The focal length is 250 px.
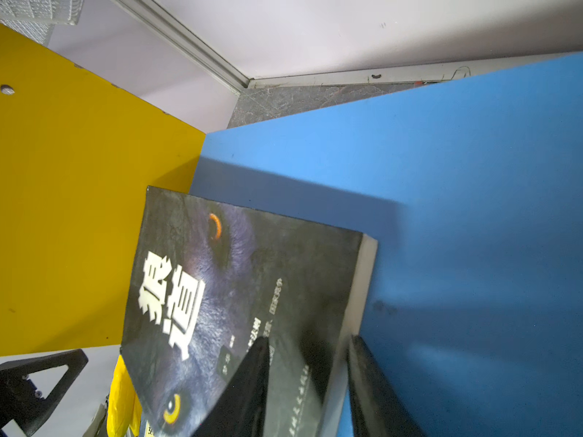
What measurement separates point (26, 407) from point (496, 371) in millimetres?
374

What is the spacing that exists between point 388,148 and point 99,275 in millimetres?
242

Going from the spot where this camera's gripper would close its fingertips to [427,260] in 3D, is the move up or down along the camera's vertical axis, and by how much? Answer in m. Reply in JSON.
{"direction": "up", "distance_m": 0.033}

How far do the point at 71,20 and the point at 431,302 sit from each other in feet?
1.236

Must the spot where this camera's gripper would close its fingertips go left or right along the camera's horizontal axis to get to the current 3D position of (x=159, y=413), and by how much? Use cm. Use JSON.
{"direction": "left", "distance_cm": 8.9}

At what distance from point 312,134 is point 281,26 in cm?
28.8

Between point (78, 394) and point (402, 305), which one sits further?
point (78, 394)

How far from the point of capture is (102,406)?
643 mm

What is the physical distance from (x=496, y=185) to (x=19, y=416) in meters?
0.402

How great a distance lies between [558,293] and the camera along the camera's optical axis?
0.210ft

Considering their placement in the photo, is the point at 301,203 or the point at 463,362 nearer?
the point at 463,362

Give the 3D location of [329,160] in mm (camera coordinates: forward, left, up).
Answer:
(131, -21, 30)

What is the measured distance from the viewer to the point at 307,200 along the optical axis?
136mm

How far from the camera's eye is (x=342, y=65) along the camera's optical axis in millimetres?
357

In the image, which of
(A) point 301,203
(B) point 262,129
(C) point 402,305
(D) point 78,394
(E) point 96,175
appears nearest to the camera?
(C) point 402,305

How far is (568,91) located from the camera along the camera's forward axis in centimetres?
7.0

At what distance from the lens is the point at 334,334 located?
9.0 centimetres

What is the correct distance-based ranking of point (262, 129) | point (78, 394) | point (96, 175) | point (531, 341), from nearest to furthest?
1. point (531, 341)
2. point (262, 129)
3. point (96, 175)
4. point (78, 394)

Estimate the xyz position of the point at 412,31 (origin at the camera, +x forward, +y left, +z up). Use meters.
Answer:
(0.253, -0.133, 0.192)

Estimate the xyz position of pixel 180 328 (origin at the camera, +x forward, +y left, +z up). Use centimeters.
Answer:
(16.7, 7.2, -6.7)

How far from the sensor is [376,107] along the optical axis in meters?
0.118

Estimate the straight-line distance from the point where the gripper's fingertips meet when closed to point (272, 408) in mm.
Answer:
29

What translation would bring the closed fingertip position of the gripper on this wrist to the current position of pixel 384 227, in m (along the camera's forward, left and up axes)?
(0.006, -0.035, 0.044)

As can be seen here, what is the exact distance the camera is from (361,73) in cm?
33.9

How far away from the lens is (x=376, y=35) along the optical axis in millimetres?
281
